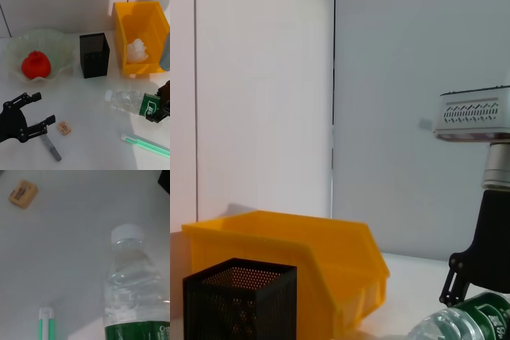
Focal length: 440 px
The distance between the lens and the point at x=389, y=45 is 881 mm.
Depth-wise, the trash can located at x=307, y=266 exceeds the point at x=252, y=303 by 106 mm.
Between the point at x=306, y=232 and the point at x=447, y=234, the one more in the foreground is the point at x=306, y=232.
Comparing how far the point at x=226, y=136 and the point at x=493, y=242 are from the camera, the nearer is the point at x=493, y=242.
